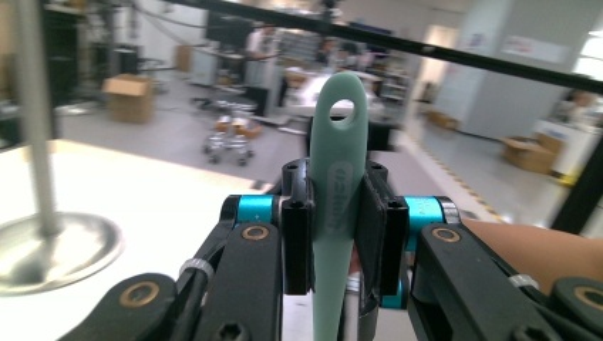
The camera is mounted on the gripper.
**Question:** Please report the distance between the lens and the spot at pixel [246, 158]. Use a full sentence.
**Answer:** Relative to the camera, the spot at pixel [246, 158] sits at a depth of 8.4 ft.

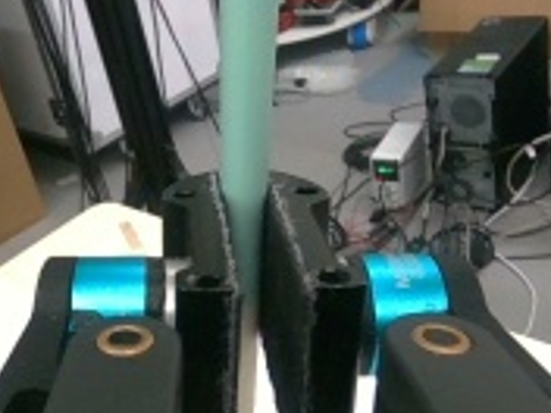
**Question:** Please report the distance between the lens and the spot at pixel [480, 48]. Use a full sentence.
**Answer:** Relative to the camera, the spot at pixel [480, 48] sits at a depth of 5.8 ft.

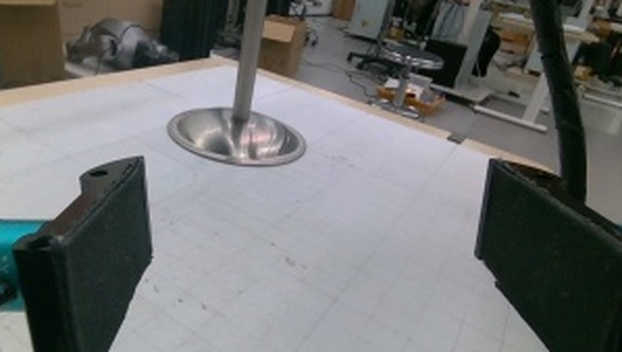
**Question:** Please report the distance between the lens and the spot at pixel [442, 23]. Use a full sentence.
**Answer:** Relative to the camera, the spot at pixel [442, 23] sits at a depth of 11.7 ft.

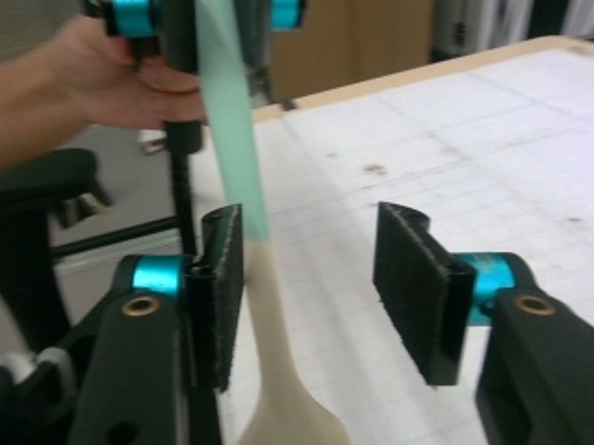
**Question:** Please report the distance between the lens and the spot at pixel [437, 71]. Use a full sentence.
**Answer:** Relative to the camera, the spot at pixel [437, 71] sits at a depth of 2.0 ft.

